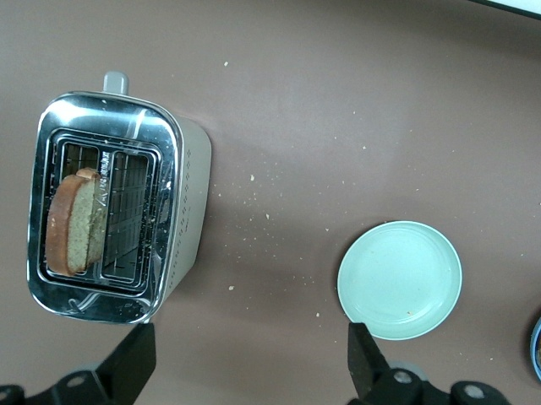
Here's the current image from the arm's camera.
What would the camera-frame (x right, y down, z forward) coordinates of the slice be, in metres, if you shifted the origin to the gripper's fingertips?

(-0.177, -0.049, 0.145)

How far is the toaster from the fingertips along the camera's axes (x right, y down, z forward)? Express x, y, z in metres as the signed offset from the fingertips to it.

(-0.116, -0.116, 0.169)

